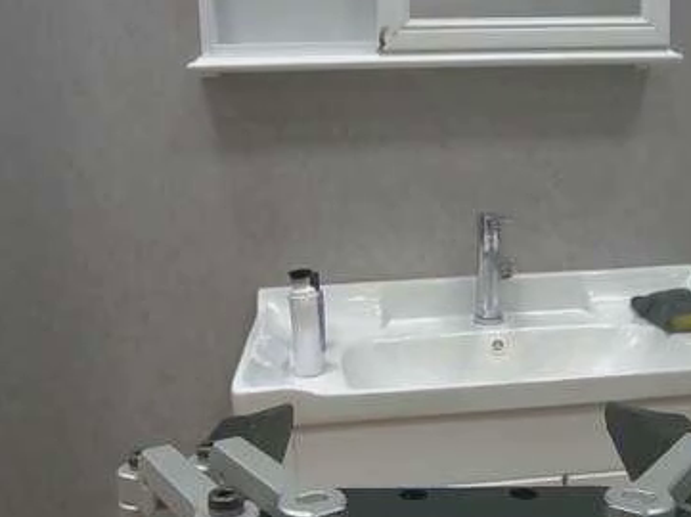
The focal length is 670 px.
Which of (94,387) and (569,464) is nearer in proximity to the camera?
(569,464)

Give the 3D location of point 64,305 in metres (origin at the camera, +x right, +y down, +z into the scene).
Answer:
(-0.478, 0.078, 1.172)

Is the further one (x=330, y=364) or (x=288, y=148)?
(x=288, y=148)

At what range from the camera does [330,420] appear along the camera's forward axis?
814 millimetres

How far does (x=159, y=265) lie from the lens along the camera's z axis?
3.835 ft

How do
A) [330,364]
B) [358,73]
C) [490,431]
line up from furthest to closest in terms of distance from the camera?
1. [358,73]
2. [330,364]
3. [490,431]

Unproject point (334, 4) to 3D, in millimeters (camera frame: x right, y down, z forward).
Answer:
(-18, -425, 1101)

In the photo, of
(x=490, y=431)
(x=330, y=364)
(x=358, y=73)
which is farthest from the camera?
(x=358, y=73)

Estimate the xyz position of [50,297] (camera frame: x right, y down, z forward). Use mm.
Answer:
(-499, 65, 1169)

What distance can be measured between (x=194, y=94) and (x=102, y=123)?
0.520ft

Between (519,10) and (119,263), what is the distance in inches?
31.44

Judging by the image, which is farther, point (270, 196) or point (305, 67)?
point (270, 196)

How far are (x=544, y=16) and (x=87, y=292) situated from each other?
90.4cm

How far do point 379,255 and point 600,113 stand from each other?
475 mm

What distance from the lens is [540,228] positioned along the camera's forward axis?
1200 millimetres

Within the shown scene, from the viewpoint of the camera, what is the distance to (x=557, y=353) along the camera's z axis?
1.105m

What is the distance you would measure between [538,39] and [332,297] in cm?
55.1

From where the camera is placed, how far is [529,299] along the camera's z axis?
1186 mm

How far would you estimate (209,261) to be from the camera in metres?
1.172

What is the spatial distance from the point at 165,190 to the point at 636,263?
866 mm

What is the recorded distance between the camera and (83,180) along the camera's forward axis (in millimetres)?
1140

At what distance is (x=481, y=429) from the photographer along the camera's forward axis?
2.671 ft

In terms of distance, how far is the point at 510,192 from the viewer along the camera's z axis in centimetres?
118.6
